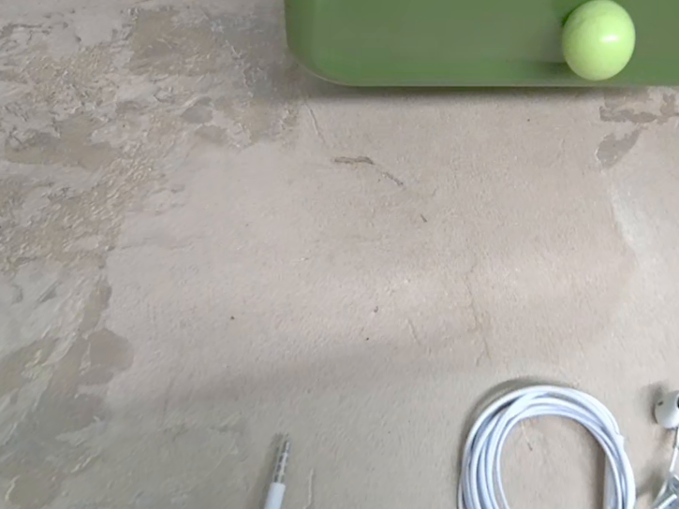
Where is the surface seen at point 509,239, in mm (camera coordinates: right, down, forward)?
(75, -7, 268)

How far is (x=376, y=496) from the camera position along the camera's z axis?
0.223 metres

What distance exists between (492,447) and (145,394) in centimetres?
12.2

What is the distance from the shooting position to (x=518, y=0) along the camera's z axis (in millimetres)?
183

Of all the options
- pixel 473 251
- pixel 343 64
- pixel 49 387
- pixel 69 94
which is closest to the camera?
pixel 343 64

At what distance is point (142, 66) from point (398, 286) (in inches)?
5.84

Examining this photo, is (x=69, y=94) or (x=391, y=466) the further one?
(x=69, y=94)

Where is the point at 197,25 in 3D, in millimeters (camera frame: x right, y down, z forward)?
(-63, -102, 317)

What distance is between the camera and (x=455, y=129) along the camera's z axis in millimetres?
293

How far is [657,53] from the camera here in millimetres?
205

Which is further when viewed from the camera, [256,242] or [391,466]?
[256,242]

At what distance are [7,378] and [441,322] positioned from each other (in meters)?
0.149

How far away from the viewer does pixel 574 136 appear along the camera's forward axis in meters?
0.295

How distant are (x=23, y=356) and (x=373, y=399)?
11.8 centimetres

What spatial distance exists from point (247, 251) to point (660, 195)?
19.3cm

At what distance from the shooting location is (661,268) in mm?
264

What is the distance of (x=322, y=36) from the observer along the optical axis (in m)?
0.197

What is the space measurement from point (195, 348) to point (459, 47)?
0.138 m

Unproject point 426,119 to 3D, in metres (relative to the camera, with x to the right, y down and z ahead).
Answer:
(0.043, -0.060, 0.296)

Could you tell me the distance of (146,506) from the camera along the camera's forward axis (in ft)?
0.730

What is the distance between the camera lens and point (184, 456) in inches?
9.03

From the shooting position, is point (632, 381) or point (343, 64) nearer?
point (343, 64)

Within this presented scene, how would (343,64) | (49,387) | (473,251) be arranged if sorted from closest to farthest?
(343,64)
(49,387)
(473,251)
